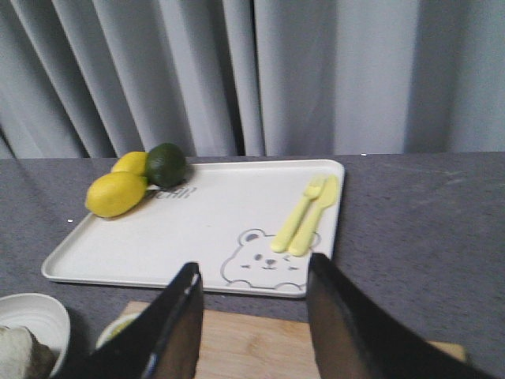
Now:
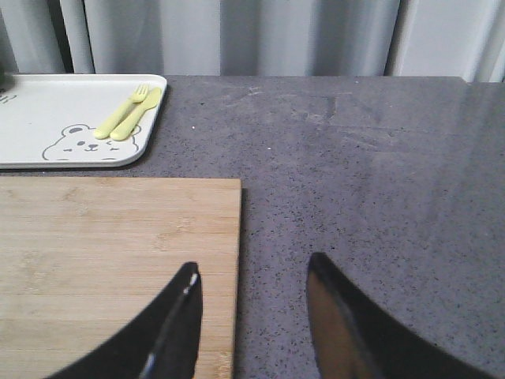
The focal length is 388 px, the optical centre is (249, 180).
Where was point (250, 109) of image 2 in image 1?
[453, 208]
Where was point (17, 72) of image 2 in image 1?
[196, 157]
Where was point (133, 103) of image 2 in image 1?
[309, 200]
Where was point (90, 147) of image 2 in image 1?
[267, 263]
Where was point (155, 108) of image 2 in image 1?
[333, 207]
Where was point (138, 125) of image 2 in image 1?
[317, 233]
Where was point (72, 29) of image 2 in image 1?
[246, 116]
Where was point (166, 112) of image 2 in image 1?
[346, 211]
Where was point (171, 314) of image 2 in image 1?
on the gripper
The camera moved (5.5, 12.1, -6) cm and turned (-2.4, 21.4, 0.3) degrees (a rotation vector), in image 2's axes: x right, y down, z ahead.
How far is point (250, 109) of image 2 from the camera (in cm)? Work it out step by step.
In image 1: (453, 208)
Lens distortion: small
Corrected for the turn = (453, 208) rotated by (2.4, -21.4, -0.3) degrees = (292, 189)
Disparity in y = 189 − 109 = 80 px
Pixels from centre = 189 − 180 = 9 px
Depth = (focal length × move down − pixels from centre × move ahead) / disparity = (388 × 12.1 − 9 × (-6)) / 80 = (4694.8 − (-54)) / 80 = 4748.8 / 80 = 59.4 cm
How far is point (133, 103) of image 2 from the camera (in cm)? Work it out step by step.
In image 1: (309, 200)
Lens distortion: small
Corrected for the turn = (309, 200) rotated by (2.4, -21.4, -0.3) degrees = (162, 184)
Disparity in y = 184 − 103 = 81 px
Pixels from centre = 184 − 180 = 4 px
Depth = (focal length × move down − pixels from centre × move ahead) / disparity = (388 × 12.1 − 4 × (-6)) / 81 = (4694.8 − (-24)) / 81 = 4718.8 / 81 = 58.3 cm
